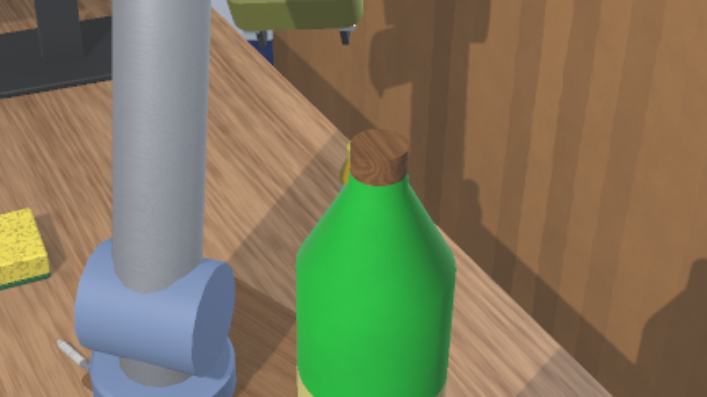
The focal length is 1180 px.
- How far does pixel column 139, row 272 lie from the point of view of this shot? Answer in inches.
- 38.4 inches
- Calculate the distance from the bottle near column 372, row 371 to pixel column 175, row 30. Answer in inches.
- 14.3 inches
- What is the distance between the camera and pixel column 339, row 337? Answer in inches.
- 25.3 inches
